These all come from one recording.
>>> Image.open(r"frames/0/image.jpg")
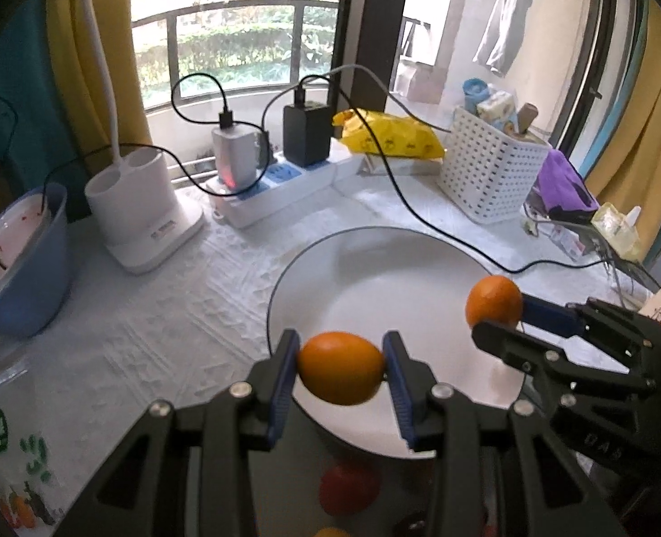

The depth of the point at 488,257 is 23.5 cm.
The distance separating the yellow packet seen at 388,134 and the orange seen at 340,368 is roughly 29.8 cm.
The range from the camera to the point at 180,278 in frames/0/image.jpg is 20.9 cm.
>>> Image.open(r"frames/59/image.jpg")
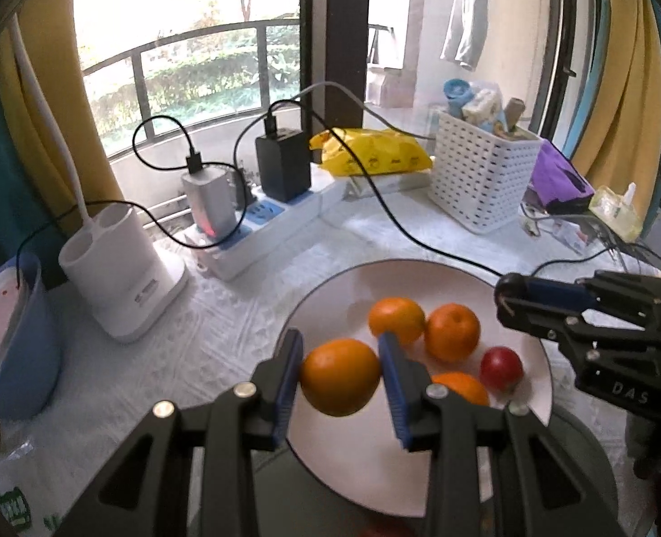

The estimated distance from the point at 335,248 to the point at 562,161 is 48.5 cm.
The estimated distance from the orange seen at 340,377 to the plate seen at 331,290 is 9.8 cm.
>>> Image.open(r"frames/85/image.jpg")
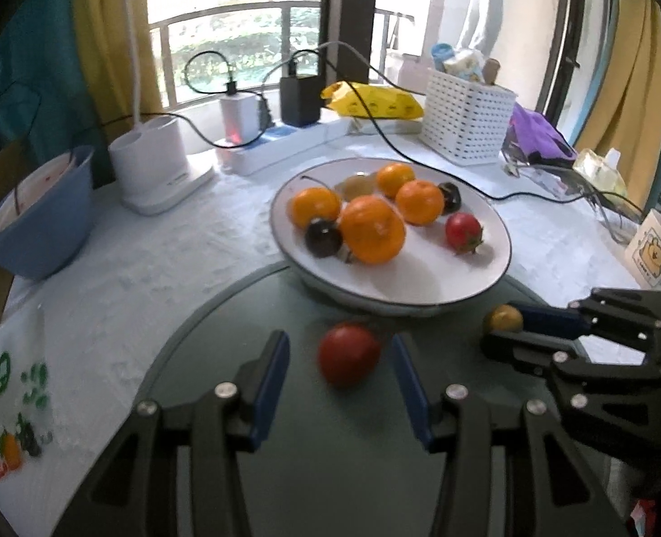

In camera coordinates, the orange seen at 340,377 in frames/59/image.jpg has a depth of 9.8 cm.
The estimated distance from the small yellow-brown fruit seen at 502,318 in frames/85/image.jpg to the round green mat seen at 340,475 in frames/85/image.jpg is 11.8 cm.
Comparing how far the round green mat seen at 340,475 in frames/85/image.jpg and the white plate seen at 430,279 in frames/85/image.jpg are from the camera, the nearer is the round green mat.
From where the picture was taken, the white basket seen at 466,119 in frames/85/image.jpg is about 26.7 cm away.
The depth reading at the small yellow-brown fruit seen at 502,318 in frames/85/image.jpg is 13.1 cm.
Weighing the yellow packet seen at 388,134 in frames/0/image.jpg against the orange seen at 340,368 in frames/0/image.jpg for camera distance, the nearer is the orange.
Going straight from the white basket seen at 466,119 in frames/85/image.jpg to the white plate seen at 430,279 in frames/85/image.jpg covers 22.8 cm.
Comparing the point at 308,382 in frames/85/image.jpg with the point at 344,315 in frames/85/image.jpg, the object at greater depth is the point at 344,315 in frames/85/image.jpg.
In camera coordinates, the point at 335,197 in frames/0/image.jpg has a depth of 29.6 cm.
